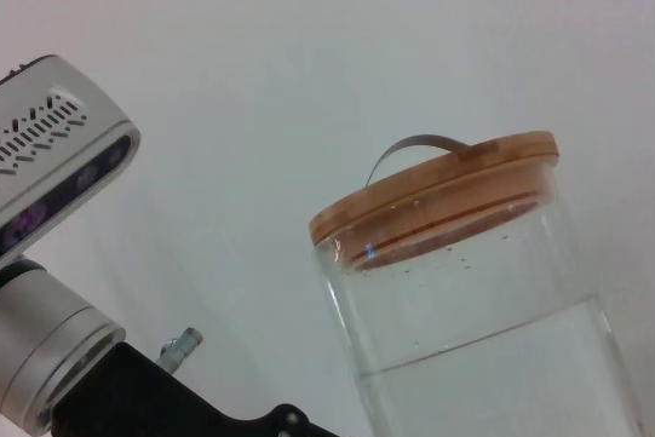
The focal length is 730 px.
Measure the bamboo lid at 473,188 for me, longest side.
A) 233 mm
B) 64 mm
C) 122 mm
D) 33 mm
C

need width of the bamboo lid at 473,188
A) 82 mm
B) 42 mm
B

Find the depth of the wooden lid at 460,166.
A) 891 mm
B) 360 mm
C) 229 mm
D) 567 mm
B

